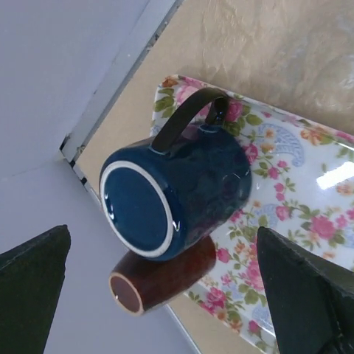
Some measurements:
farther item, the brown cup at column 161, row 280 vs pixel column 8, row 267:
brown cup at column 161, row 280
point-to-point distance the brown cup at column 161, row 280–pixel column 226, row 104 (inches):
6
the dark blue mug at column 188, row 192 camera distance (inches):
8
